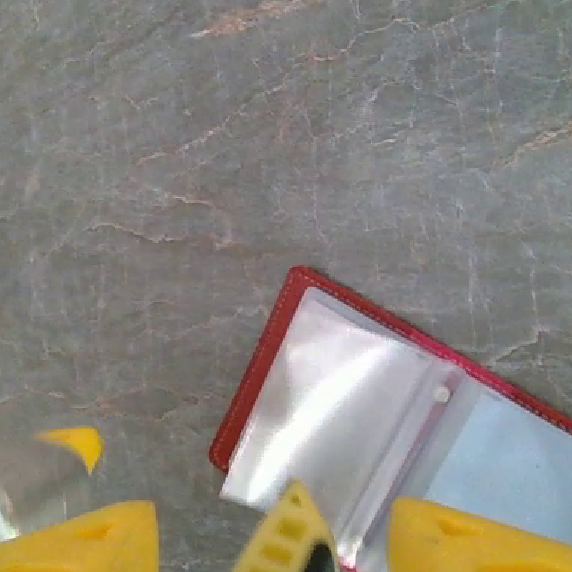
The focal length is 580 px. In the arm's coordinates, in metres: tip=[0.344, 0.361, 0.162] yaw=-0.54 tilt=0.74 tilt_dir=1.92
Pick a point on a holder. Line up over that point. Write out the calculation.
Holder: pixel (443, 431)
Going straight down, the gripper lands at: (498, 401)
Offset right in the image ≈ -0.020 m
Offset up in the image ≈ -0.013 m
Image right, in the arm's axes = (cos(yaw), sin(yaw)) = (cos(-0.54), sin(-0.54)) = (0.858, -0.514)
Image up, in the arm's axes = (-sin(yaw), cos(yaw)) = (0.514, 0.858)
Move = offset right × image right + offset up × image up = -0.020 × (0.858, -0.514) + (-0.013) × (0.514, 0.858) = (-0.024, -0.001) m
Goal = tip + move = (0.344, 0.361) + (-0.024, -0.001) = (0.320, 0.360) m
Distance to move = √((-0.024)² + (-0.001)²) = 0.024 m
Already lined up (within 0.02 m)? 0.024 ≥ 0.02, so no
